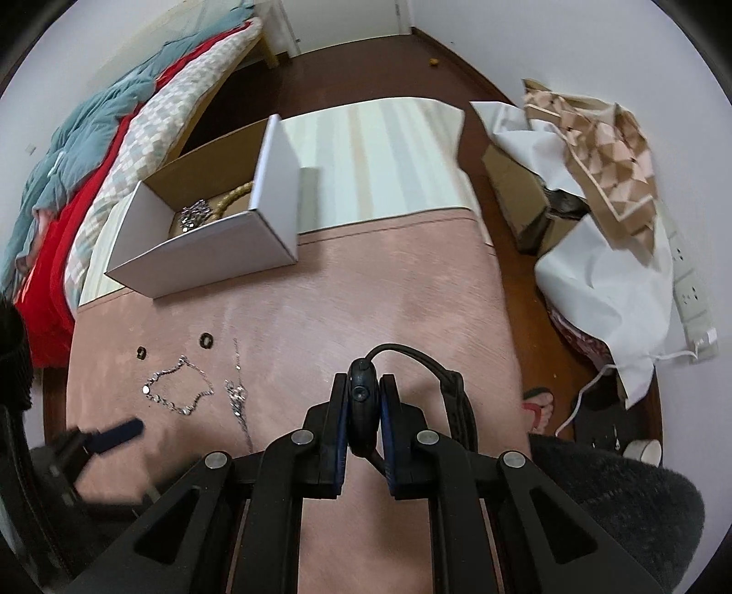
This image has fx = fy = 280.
pixel (x=296, y=88) depth value:
118.7 cm
sensor-to-striped cloth near (x=375, y=160) distance:
24.7 cm
the white cardboard box near (x=206, y=255) z distance from camera:
19.0 cm
farther item, the black wristwatch near (x=363, y=392) vs pixel (x=340, y=249):
Pixel (x=340, y=249)
sensor-to-pixel (x=399, y=338) distance:
18.8 cm
pixel (x=443, y=320) depth:
18.7 cm
camera-to-pixel (x=342, y=132) distance:
27.3 cm
distance from camera to pixel (x=193, y=319):
22.4 cm
